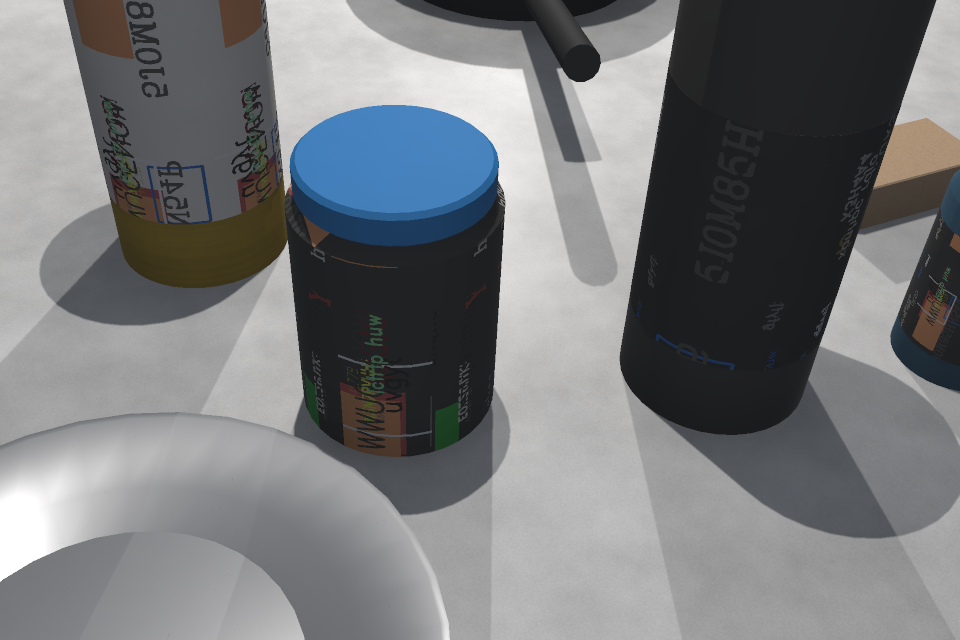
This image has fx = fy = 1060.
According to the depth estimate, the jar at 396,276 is 0.385 m from the camera.
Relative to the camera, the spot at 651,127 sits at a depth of 0.673 m.
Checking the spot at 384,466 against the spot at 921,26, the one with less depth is the spot at 921,26.
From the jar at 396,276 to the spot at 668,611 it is 0.165 m.
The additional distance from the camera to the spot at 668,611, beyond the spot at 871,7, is 0.062 m.
